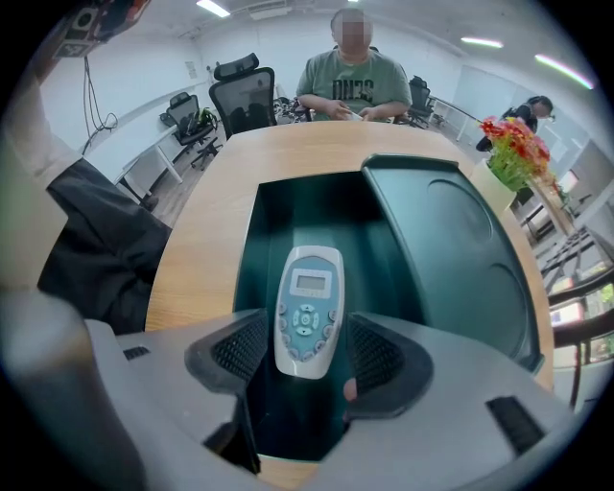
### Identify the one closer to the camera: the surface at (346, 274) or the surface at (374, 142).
surface at (346, 274)

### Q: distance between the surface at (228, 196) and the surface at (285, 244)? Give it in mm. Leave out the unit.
154

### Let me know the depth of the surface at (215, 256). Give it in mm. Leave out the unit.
176

